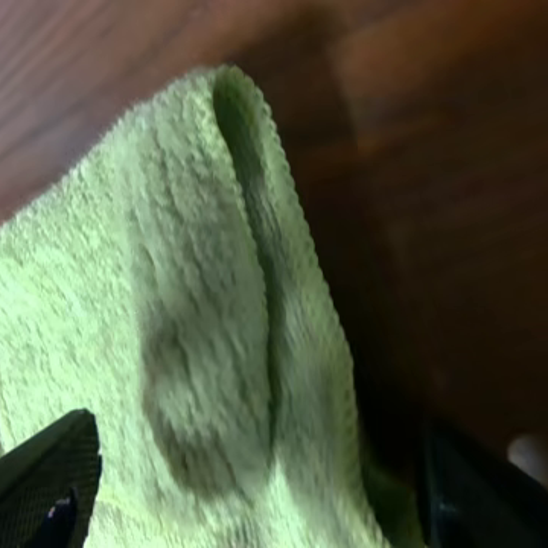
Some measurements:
- pointing line of jaws within 2 cm of the green cloth at x=133, y=306
Yes or no?
- no
- remaining end effector advance to the green cloth at x=133, y=306?
- 3.7 cm
